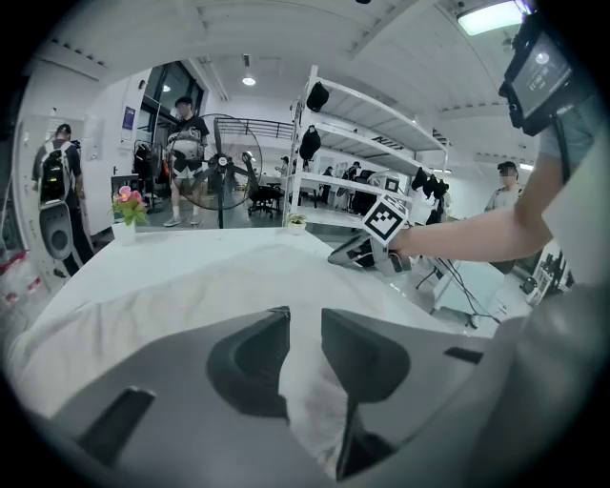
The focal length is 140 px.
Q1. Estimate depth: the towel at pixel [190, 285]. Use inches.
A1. 8.1 in

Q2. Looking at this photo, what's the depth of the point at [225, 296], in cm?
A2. 20.5 cm

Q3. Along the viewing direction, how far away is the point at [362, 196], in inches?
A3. 100.4 in

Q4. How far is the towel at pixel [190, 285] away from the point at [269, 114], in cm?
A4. 764.8 cm

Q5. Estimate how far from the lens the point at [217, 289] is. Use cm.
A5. 21.6 cm

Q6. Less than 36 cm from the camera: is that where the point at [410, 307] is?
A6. yes

